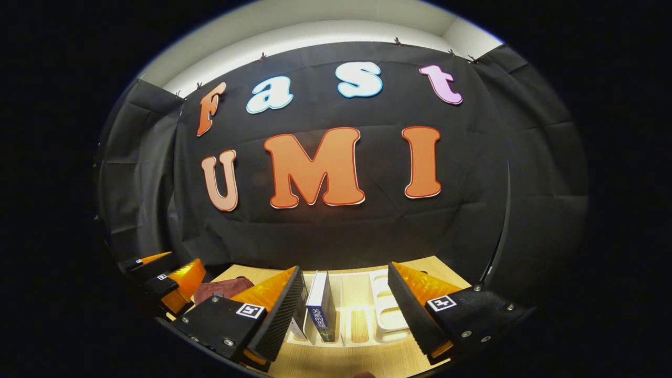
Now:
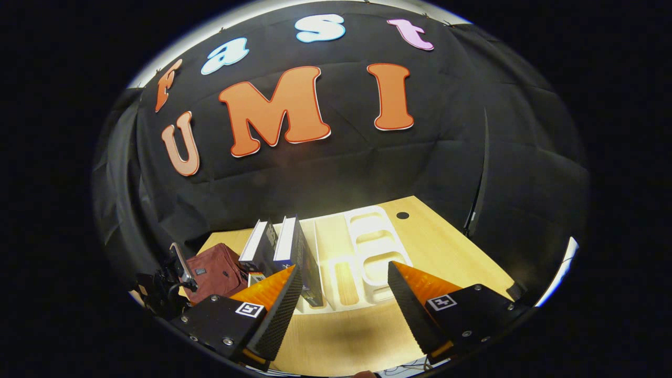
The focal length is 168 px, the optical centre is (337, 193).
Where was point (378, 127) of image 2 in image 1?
[408, 195]
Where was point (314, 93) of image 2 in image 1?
[353, 158]
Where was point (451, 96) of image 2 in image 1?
[476, 156]
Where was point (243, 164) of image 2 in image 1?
[280, 215]
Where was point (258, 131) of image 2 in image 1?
[298, 188]
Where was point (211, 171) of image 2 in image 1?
[247, 213]
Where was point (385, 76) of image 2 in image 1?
[418, 141]
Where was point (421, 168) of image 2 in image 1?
[445, 230]
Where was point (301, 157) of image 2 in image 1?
[335, 217]
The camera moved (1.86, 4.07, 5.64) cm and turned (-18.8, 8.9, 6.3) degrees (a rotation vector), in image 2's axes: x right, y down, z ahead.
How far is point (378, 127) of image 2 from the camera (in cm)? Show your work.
Same point in image 1: (408, 195)
Lens distortion: too large to triangulate
Depth ≈ 51.6 cm
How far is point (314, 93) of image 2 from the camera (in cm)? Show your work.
Same point in image 1: (353, 158)
Lens distortion: too large to triangulate
Depth ≈ 41.5 cm
